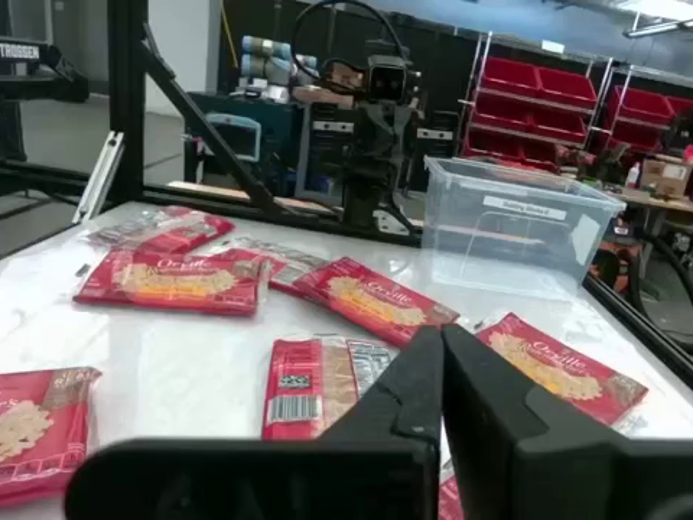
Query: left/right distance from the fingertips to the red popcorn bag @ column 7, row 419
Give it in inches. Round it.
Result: Something like 9 in left.
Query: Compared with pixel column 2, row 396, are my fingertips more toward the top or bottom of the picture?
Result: The fingertips are nearer the top of the picture than pixel column 2, row 396.
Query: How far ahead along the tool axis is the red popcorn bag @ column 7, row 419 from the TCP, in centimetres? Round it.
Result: 11 cm ahead.
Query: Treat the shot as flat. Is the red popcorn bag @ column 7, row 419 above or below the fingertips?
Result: In the shot, the red popcorn bag @ column 7, row 419 is below the fingertips.
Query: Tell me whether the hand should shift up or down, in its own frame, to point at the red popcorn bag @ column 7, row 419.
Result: Shift down.
